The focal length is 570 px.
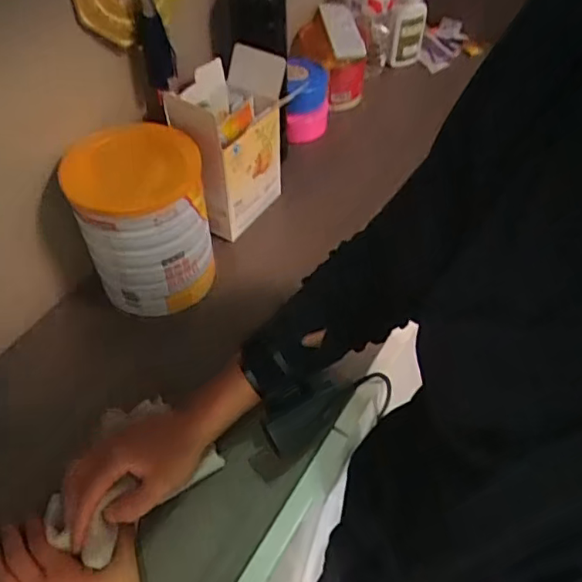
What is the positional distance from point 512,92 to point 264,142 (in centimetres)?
28.3

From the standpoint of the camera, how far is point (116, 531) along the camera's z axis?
1.478 ft

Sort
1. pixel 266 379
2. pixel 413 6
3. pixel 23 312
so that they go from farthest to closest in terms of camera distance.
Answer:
pixel 413 6 > pixel 23 312 > pixel 266 379

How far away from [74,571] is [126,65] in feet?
1.579

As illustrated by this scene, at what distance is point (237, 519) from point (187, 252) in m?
0.261

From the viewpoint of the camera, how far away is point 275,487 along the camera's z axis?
50.2 cm

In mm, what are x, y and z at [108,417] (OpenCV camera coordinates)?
(-168, 116, 524)

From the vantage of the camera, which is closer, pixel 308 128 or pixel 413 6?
pixel 308 128

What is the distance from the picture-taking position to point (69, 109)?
0.616m

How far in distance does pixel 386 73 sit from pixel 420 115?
10.6cm

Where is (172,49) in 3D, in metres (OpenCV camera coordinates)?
(-0.134, -0.272, 0.644)

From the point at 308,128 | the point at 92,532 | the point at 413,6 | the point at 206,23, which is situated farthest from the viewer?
the point at 413,6

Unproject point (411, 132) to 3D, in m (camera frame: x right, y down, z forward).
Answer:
(0.210, -0.278, 1.001)

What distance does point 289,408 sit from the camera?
485 mm

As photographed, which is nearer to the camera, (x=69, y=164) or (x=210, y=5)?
(x=69, y=164)

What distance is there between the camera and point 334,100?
0.862 m

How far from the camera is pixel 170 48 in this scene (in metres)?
0.639

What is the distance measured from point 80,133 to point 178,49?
0.495 ft

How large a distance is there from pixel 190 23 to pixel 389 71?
40.8 cm

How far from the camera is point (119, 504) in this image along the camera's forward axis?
44.4cm

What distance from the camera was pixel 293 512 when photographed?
490 mm

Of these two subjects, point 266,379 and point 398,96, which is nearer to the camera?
point 266,379

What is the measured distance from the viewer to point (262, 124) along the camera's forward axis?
62.8cm
